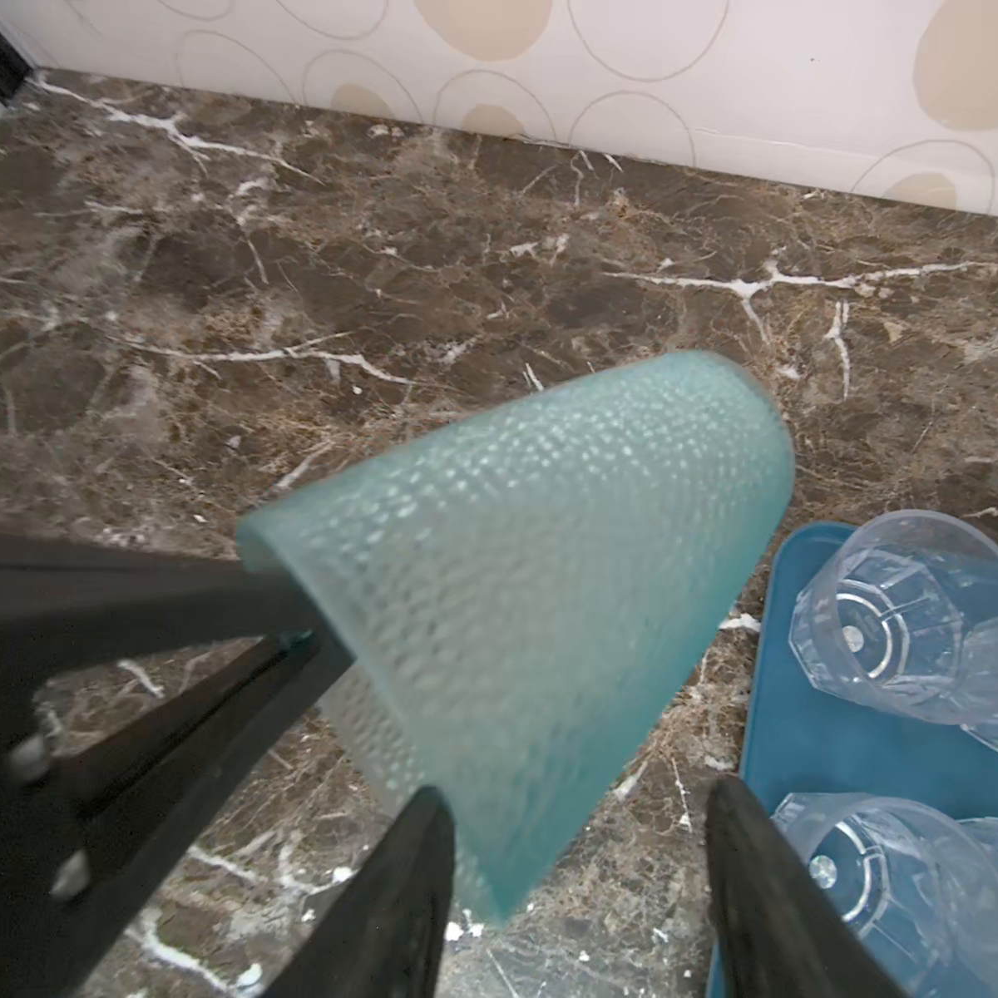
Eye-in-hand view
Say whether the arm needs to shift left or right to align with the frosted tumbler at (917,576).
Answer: right
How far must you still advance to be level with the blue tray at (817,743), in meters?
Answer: Around 0.154 m forward.
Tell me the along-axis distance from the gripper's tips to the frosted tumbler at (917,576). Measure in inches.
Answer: The frosted tumbler at (917,576) is 6.9 in ahead.
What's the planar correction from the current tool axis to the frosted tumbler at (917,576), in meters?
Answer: In the gripper frame, pointing the fingers straight at the frosted tumbler at (917,576) calls for a shift of 0.170 m right and 0.073 m down.
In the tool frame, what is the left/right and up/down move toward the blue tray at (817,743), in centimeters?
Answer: The sideways and vertical offset from the gripper's axis to the blue tray at (817,743) is 12.7 cm right and 15.9 cm down.
